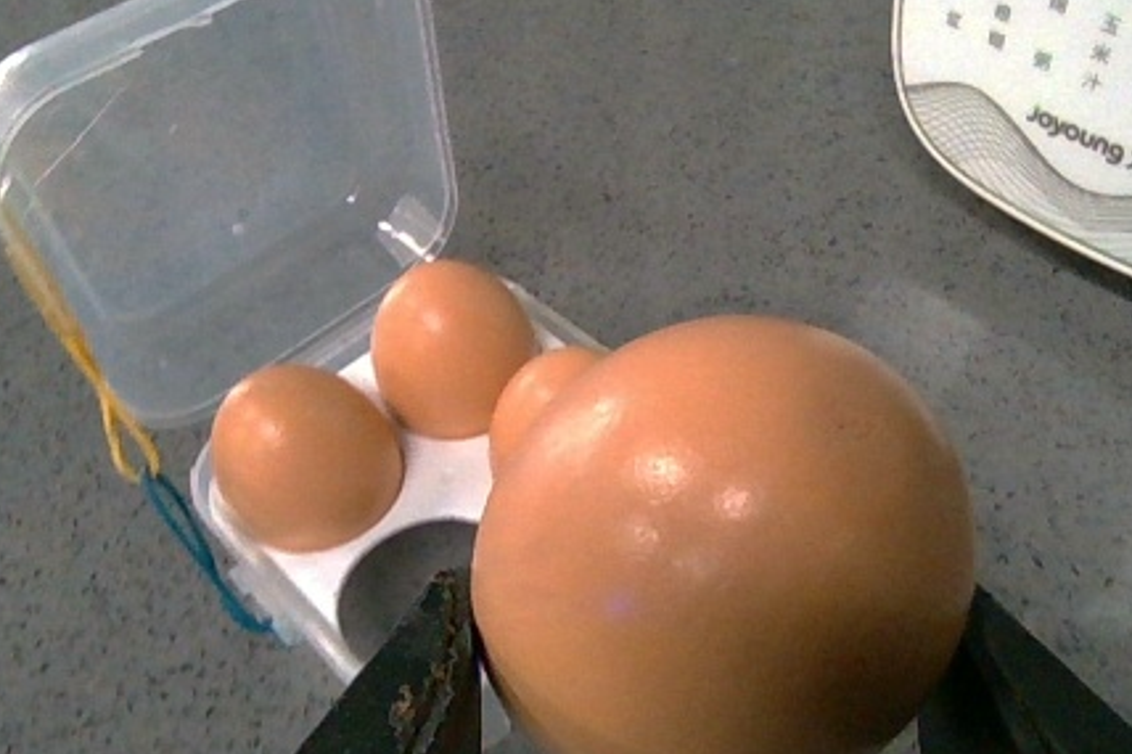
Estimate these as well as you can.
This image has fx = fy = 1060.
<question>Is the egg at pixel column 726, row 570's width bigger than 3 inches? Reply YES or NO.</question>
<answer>NO</answer>
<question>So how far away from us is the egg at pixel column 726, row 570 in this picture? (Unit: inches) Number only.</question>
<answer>3.1</answer>
